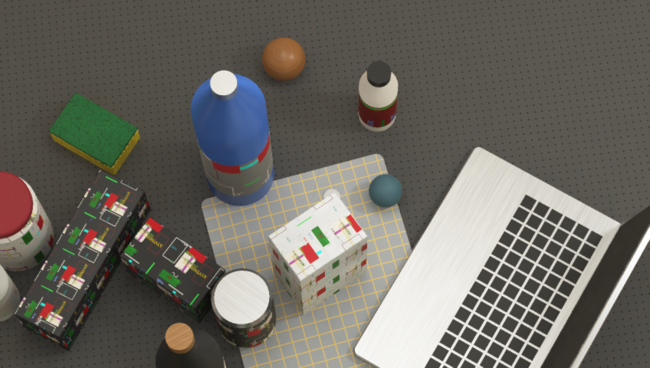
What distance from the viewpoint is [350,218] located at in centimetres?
199.0

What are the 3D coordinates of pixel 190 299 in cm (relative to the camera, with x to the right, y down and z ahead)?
(-16.4, 14.1, 205.0)

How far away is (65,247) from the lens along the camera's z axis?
2.074m

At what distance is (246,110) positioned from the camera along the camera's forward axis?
1926 millimetres

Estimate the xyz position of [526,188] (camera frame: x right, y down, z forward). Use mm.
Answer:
(258, 5, 2156)

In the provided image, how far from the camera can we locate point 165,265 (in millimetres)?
2064

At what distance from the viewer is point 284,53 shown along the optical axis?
7.134 ft

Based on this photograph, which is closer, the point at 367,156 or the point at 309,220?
the point at 309,220

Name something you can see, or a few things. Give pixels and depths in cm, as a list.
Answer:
- box [83,260]: 206.8 cm

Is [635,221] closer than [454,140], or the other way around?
[635,221]

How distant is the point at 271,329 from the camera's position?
2.089 m

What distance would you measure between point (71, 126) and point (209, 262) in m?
0.272

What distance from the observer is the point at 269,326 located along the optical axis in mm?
2063

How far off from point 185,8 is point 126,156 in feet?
0.736

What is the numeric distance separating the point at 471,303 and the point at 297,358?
0.752ft

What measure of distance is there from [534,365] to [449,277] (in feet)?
0.502

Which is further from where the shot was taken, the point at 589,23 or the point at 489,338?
the point at 589,23

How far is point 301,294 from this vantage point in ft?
6.631
